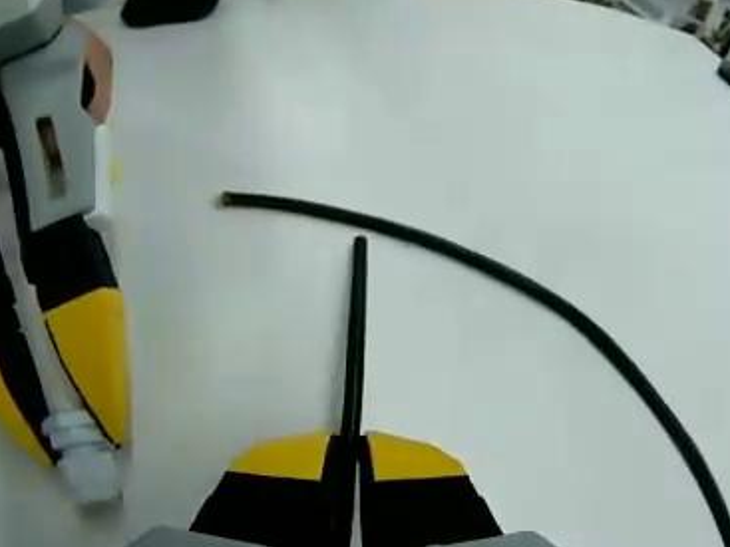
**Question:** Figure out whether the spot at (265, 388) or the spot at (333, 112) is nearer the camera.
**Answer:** The spot at (265, 388).

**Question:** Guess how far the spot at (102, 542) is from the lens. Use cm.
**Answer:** Around 10 cm.

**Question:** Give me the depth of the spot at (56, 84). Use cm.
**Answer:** Around 10 cm.

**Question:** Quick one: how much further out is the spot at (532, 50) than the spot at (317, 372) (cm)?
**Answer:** Around 20 cm.

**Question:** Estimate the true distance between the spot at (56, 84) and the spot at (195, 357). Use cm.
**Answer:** Around 11 cm.

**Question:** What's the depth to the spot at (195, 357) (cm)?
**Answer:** Around 15 cm.

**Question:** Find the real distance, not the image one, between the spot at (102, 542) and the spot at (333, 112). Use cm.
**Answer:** Around 25 cm.

